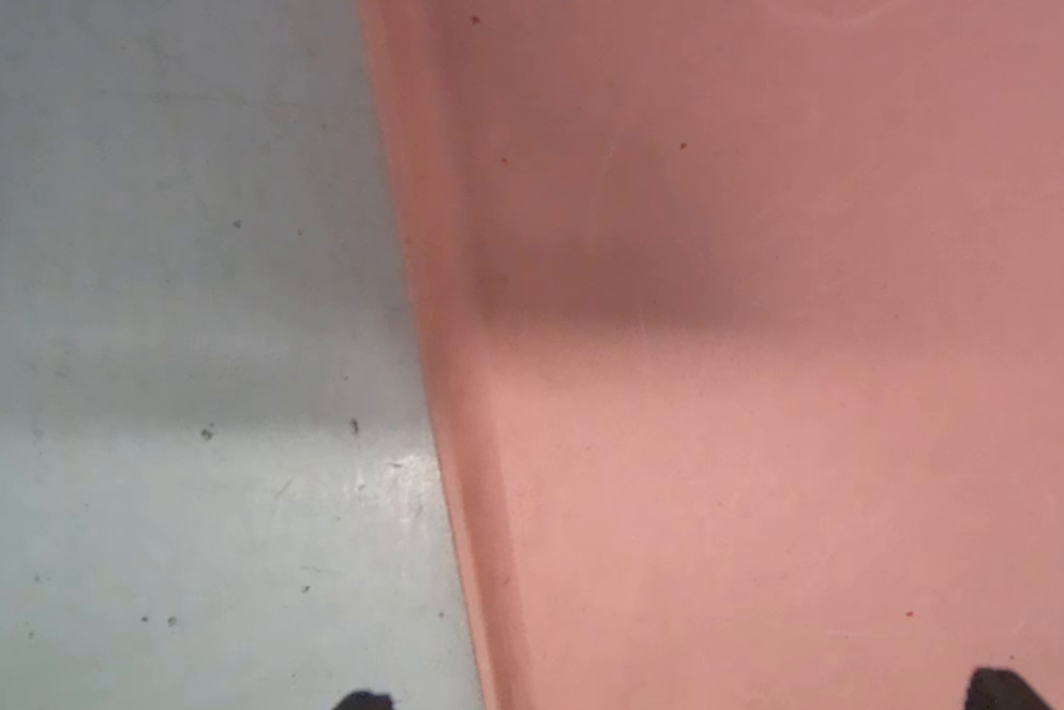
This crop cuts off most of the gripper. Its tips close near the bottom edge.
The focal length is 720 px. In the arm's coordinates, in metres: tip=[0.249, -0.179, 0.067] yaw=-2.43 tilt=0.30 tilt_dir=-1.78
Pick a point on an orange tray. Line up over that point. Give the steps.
Orange tray: at (1009, 59)
Spot straight below the gripper: (567, 499)
Offset right in the image ≈ 0.084 m
Offset up in the image ≈ 0.078 m
Image right, in the arm's axes = (cos(yaw), sin(yaw)) = (cos(-2.43), sin(-2.43)) = (-0.757, -0.653)
Image up, in the arm's axes = (-sin(yaw), cos(yaw)) = (0.653, -0.757)
Move = offset right * image right + offset up * image up = 0.084 * (-0.757, -0.653) + 0.078 * (0.653, -0.757) = (-0.013, -0.114) m
New position = tip + move = (0.249, -0.179) + (-0.013, -0.114) = (0.236, -0.293) m
Length of the move = sqrt((-0.013)^2 + (-0.114)^2) = 0.115 m
Lined up before moving (within 0.02 m)? 0.115 >= 0.02, so no
